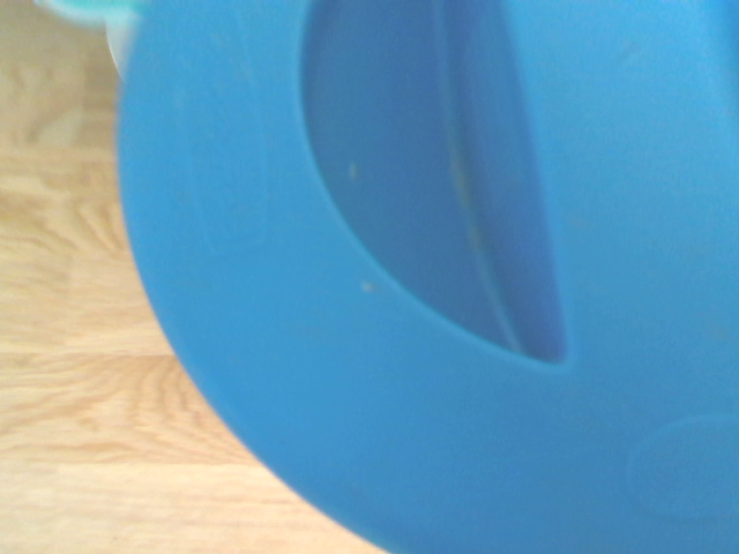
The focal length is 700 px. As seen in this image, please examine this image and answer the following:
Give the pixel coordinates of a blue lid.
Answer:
(382, 346)

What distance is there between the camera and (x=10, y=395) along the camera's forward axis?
33.8cm

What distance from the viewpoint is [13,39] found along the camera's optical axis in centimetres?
35.9

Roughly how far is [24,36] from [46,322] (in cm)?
14.7

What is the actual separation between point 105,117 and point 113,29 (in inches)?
2.55

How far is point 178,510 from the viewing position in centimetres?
33.4

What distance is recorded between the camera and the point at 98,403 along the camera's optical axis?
339mm

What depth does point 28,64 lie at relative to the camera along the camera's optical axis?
358 millimetres

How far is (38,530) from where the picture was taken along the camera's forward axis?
33.0cm

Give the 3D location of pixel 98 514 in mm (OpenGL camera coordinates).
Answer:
(-128, -114, -332)

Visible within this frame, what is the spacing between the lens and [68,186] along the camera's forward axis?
0.351 m

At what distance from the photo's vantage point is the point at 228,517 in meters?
0.334

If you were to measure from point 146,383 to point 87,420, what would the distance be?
3.2 cm

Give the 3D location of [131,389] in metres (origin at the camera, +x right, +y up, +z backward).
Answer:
(-0.116, -0.057, -0.340)
